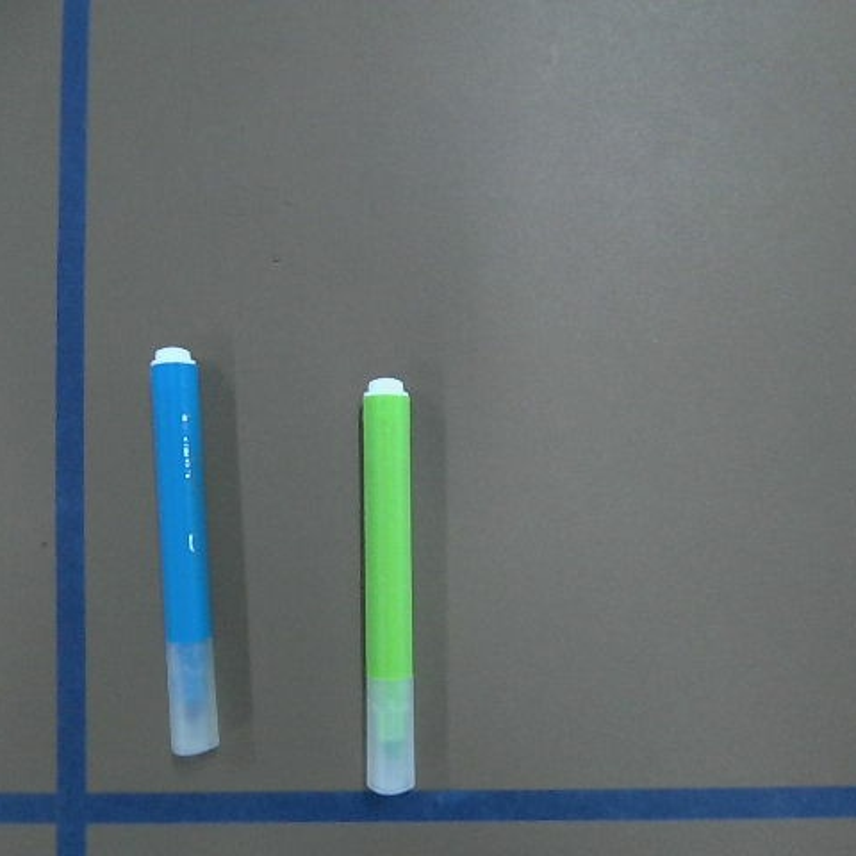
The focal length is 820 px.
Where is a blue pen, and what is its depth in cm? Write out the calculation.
Pixel: (181, 462)
Endpoints: (173, 347), (196, 753)
Size in pixels = √((196 - 173)² + (753 - 347)²) = 407 px
Real size ≈ 13.4 cm
Distance from the camera = focal length · real size / size in pixels = 820 · 13.4 / 407 = 27.0 cm
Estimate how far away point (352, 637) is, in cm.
27.7
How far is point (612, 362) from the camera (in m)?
0.283
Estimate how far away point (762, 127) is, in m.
0.287
